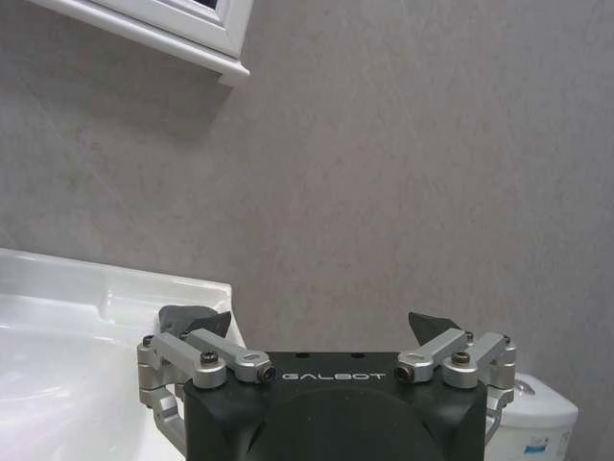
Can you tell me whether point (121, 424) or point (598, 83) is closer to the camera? point (121, 424)
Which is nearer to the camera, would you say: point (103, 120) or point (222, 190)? point (103, 120)
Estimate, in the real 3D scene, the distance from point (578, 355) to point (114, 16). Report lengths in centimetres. 154.8
